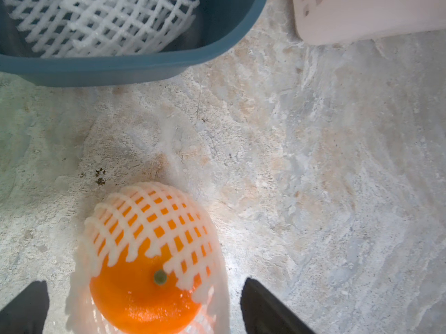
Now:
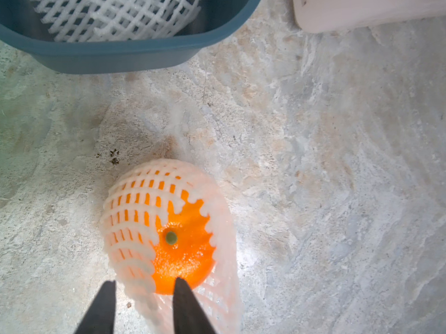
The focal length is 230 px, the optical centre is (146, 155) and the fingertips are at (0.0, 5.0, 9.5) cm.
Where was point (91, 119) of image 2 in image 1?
[74, 135]
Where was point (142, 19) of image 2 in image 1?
[129, 29]
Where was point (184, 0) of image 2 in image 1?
[177, 9]
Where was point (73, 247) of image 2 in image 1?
[54, 276]
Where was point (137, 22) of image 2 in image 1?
[124, 32]
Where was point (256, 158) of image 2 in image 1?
[254, 177]
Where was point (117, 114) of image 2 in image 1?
[103, 130]
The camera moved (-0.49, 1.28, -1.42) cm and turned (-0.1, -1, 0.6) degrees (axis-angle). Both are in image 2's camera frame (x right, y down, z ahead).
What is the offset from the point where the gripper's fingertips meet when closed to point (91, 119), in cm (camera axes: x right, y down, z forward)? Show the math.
Match in image 1: (74, 135)
Lens distortion: small
With the camera's turn undone = (74, 135) rotated by (0.1, 1, -0.6) degrees = (78, 135)
Shift in y = 135 - 119 = 16 px
Pixels from centre = 135 - 155 = -20 px
Depth = (focal length * move down - pixels from centre * move ahead) / shift = (230 * 1.28 - (-20) * (-1.42)) / 16 = (294.4 - 28.4) / 16 = 266 / 16 = 16.6 cm
Right of the camera = (x - centre x) * depth / focal length = (91 - 146) * 16.6 / 230 = -4.0 cm
Down from the camera = (y - centre y) * depth / focal length = (119 - 155) * 16.6 / 230 = -2.6 cm
Offset = (right, down, depth) - fingertips = (-4.0, -2.6, 16.6) - (0.0, 5.0, 9.5) = (-4.0, -7.6, 7.1) cm
Between the fingers? no
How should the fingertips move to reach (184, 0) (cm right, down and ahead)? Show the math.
Match in image 1: (177, 9)
Lens distortion: small
With the camera's turn undone = (177, 9) rotated by (0.1, 1, -0.6) degrees = (180, 8)
Shift in y = 8 - 0 = 8 px, too small to triangulate
Estimated depth ≈ 15.3 cm
Right of the camera ≈ 2.6 cm
Down from the camera ≈ -9.7 cm
Offset = (right, down, depth) - fingertips = (2.6, -9.7, 15.3) - (0.0, 5.0, 9.5) = (2.6, -14.7, 5.8) cm
Between the fingers? no
